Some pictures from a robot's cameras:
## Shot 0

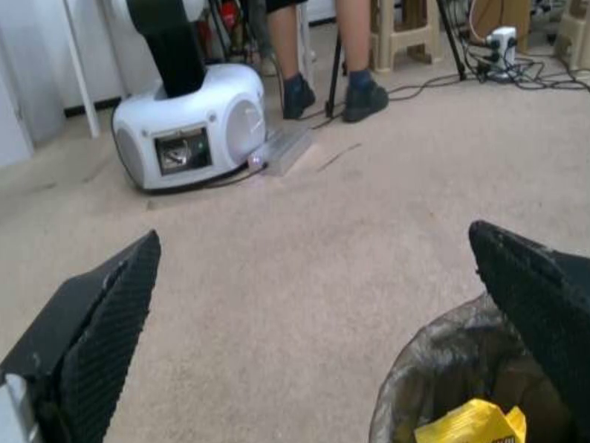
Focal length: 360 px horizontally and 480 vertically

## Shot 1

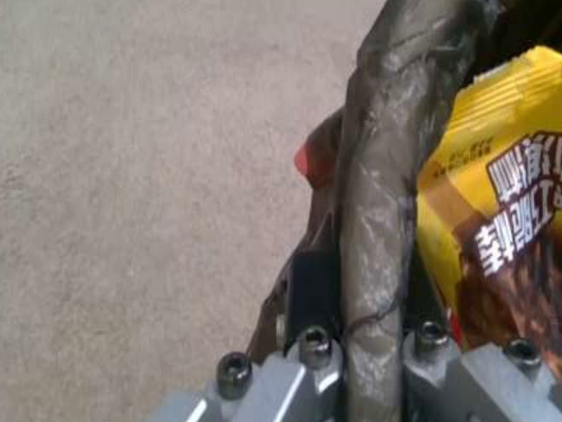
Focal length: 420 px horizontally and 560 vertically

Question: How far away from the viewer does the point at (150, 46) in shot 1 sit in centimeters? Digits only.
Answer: 77.7

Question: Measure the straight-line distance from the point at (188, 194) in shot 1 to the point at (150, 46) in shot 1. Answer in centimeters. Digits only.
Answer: 29.4

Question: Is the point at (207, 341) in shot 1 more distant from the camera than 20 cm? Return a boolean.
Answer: true

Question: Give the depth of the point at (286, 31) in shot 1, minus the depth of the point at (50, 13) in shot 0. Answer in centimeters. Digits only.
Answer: -94.6

